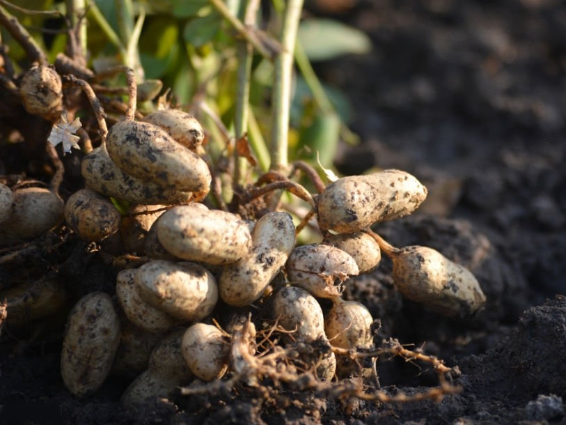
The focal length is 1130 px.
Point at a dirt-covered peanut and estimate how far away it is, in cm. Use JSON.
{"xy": [126, 183], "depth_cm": 31.0}
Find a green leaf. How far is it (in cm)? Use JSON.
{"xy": [331, 39], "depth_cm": 50.8}
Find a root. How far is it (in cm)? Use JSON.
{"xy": [92, 102], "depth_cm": 32.4}
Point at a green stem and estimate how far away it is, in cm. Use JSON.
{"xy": [309, 70], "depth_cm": 45.7}
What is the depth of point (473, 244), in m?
0.370
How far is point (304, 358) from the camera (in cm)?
30.2
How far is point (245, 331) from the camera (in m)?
0.301
